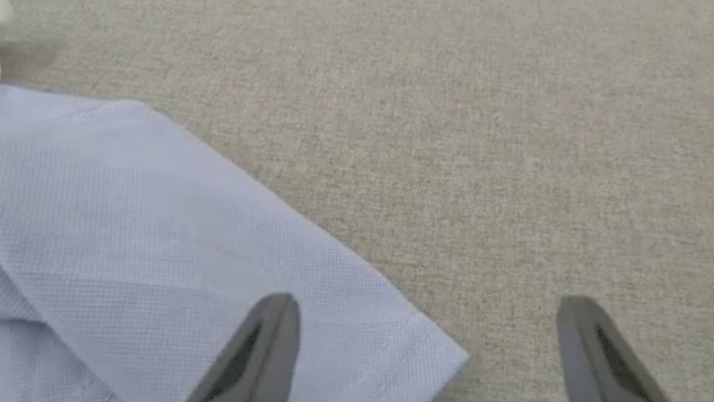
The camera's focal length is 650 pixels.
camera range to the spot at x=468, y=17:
31.6 centimetres
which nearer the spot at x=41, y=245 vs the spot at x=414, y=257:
The spot at x=41, y=245
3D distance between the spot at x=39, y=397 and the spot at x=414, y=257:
11.0 centimetres
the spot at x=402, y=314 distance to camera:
17.9 centimetres
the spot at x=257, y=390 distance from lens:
8.6 centimetres
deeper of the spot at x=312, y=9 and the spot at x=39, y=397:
The spot at x=312, y=9
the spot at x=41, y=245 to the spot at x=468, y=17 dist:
22.5 centimetres
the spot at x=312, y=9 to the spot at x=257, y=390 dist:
25.8 centimetres
